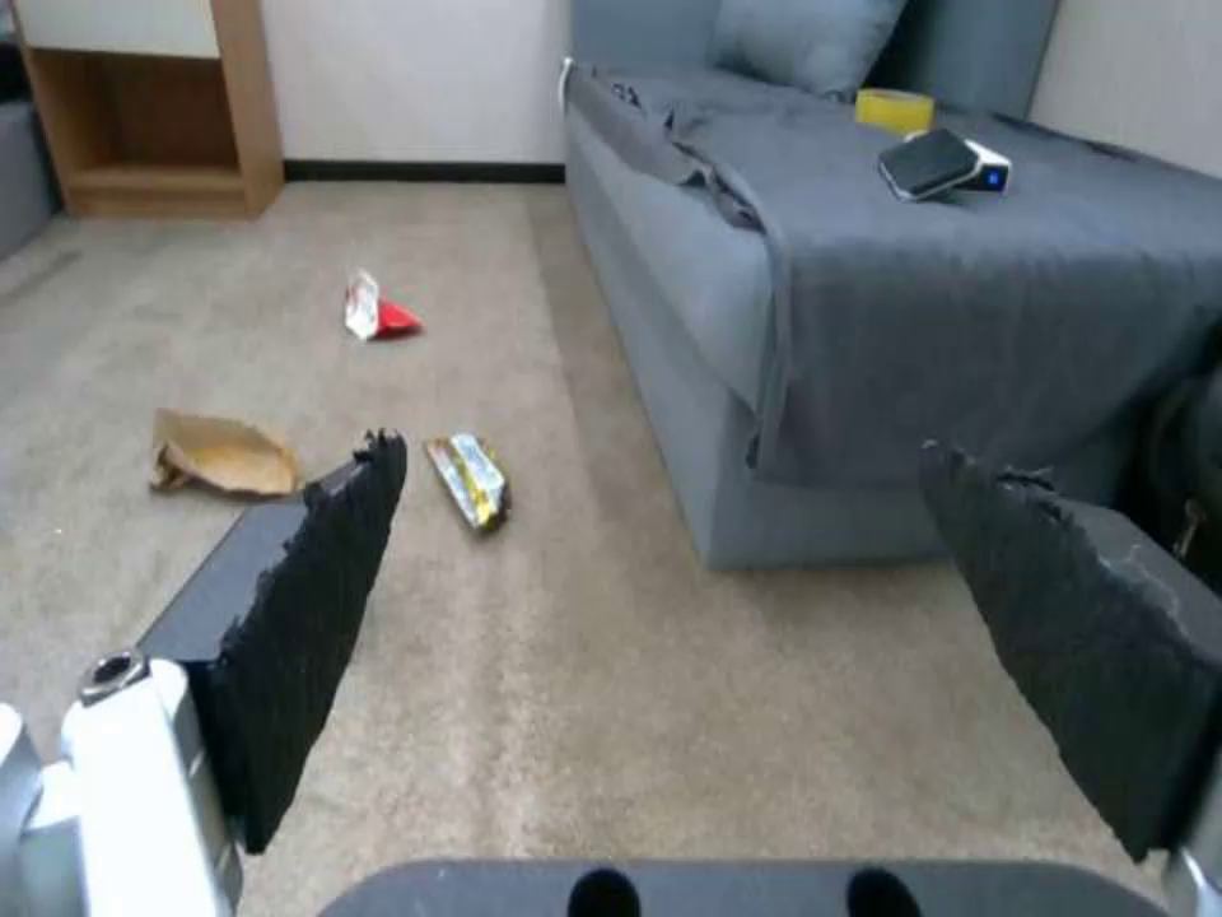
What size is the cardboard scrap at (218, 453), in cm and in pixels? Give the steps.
Real span ~ 16.1 cm
Opposite edges: (154, 449), (295, 458)
Span in pixels = sqrt((295 - 154)**2 + (458 - 449)**2) = 141 px
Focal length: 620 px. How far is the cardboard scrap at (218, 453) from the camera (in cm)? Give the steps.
Depth = focal length * real span / span in pixels = 620 * 16.1 / 141 = 70.8 cm
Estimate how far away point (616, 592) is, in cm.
68.4
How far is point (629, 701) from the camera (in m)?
0.58
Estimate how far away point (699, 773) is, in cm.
53.4
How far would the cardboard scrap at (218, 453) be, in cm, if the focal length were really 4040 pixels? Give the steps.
Depth = focal length * real span / span in pixels = 4040 * 16.1 / 141 = 461.3 cm
